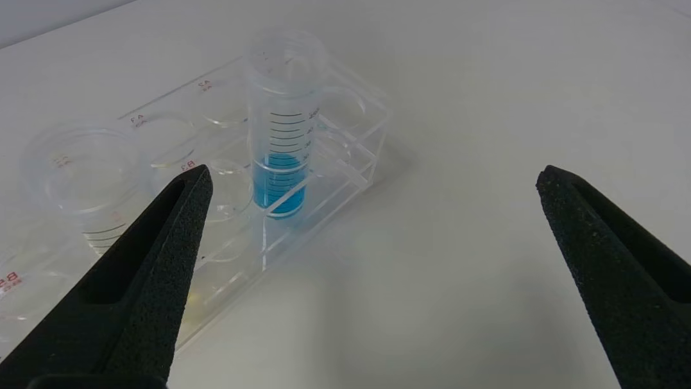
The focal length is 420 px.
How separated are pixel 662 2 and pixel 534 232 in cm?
41.1

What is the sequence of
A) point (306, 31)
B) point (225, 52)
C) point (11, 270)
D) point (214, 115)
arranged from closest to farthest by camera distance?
point (11, 270) → point (214, 115) → point (225, 52) → point (306, 31)

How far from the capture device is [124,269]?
81 millimetres

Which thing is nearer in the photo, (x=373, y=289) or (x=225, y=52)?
(x=373, y=289)

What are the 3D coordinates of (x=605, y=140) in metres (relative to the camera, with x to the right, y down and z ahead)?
(0.222, -0.046, 0.351)

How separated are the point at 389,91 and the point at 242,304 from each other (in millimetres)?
207

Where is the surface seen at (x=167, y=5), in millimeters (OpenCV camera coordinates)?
(-155, -165, 355)

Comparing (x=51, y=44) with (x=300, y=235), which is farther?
(x=51, y=44)

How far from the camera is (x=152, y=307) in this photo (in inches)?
3.10

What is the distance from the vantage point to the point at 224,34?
347 mm

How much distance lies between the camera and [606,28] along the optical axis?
462 mm

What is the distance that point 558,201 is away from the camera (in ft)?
0.358

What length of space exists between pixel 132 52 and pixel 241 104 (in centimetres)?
10.0

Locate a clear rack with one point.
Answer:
[378, 117]

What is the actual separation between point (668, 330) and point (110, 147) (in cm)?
28.6

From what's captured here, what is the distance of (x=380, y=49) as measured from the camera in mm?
371

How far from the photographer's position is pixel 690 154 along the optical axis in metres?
0.359

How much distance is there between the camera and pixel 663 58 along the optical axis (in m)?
0.445
